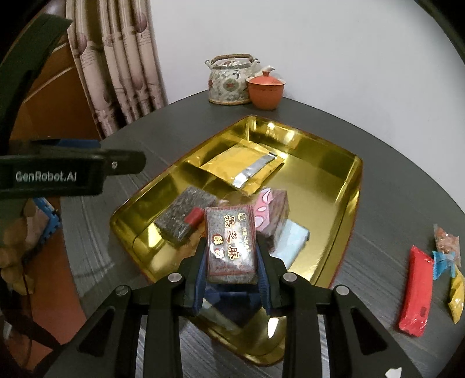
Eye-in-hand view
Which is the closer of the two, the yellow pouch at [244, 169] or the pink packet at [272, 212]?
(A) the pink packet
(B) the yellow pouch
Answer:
(A) the pink packet
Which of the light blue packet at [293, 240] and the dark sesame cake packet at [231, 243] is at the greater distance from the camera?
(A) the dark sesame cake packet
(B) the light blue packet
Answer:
(B) the light blue packet
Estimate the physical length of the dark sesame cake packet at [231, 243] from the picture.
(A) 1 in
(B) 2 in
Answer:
(B) 2 in
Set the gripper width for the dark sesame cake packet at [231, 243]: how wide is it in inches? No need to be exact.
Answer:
1 in
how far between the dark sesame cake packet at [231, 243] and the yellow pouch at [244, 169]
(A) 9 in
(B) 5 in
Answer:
(B) 5 in
